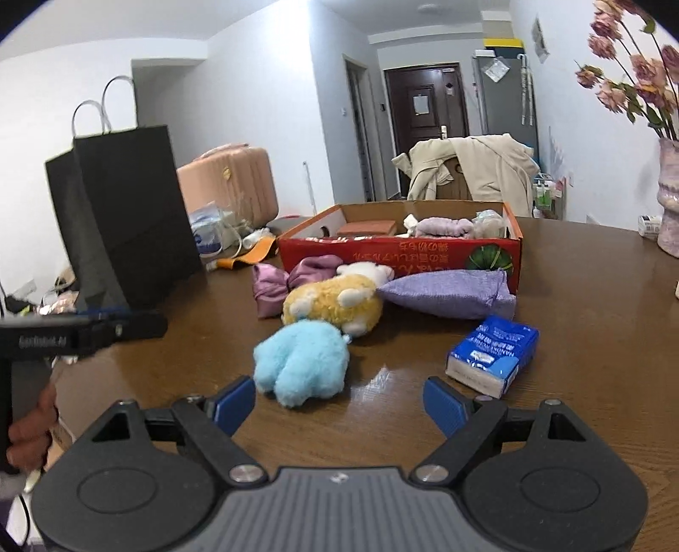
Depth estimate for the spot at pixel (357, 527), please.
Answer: 4.1 centimeters.
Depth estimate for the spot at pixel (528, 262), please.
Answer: 42.0 centimeters.
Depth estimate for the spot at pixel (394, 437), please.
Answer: 20.5 centimeters.
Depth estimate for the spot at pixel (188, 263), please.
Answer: 59.5 centimeters.
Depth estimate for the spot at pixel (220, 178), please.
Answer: 71.6 centimeters.
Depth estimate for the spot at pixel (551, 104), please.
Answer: 152.2 centimeters.
